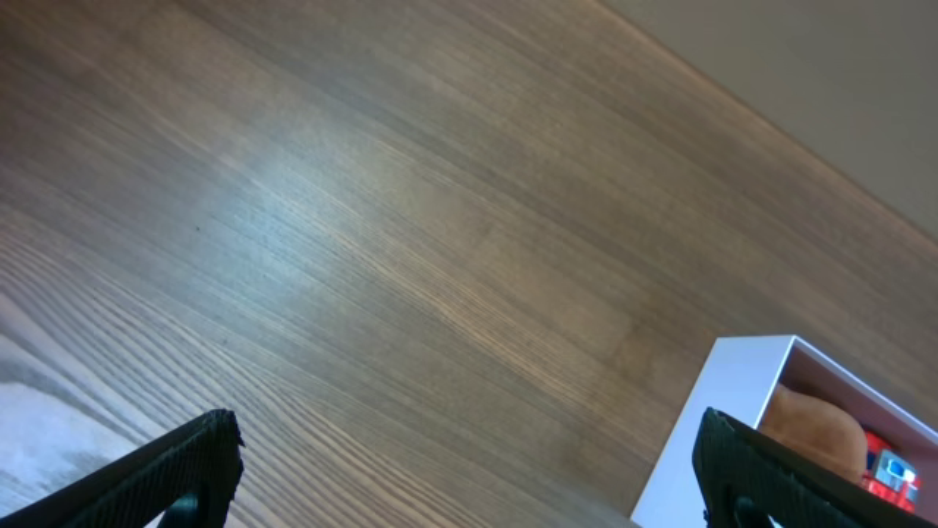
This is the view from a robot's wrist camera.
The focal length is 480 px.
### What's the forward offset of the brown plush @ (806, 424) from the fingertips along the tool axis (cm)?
21.7 cm or so.

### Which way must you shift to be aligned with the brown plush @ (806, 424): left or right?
Hmm, right.

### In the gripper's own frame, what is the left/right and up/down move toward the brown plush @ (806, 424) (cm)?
It's 27.4 cm to the right and 21.3 cm down in the gripper's frame.

